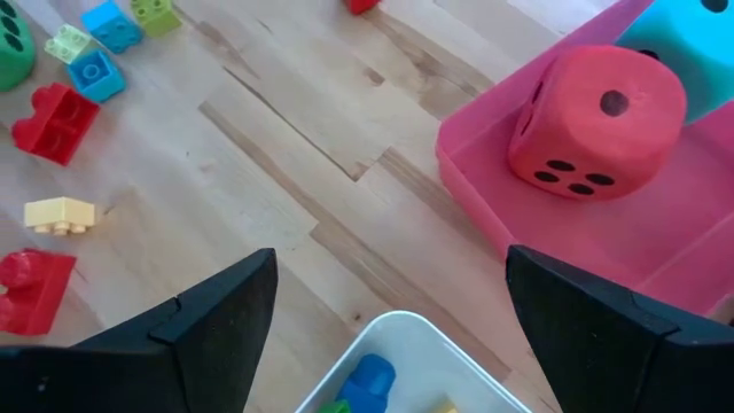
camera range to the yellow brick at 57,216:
0.285m
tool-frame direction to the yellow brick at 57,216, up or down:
down
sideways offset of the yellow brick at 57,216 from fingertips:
left by 0.249m
